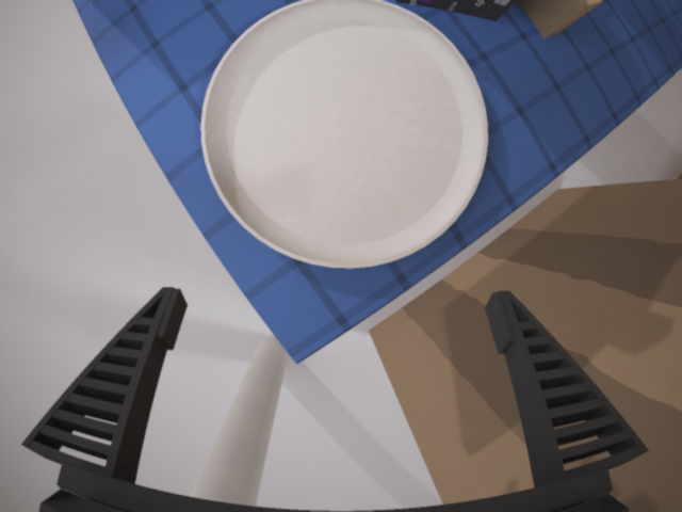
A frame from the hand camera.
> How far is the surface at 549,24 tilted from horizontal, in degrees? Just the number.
90
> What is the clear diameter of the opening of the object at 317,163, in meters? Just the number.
0.148
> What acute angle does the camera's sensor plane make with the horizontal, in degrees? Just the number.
7
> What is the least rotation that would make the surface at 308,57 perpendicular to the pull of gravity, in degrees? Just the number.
0
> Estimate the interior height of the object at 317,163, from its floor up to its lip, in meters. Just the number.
0.010
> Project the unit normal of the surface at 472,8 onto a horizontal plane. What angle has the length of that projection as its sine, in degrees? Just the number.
90
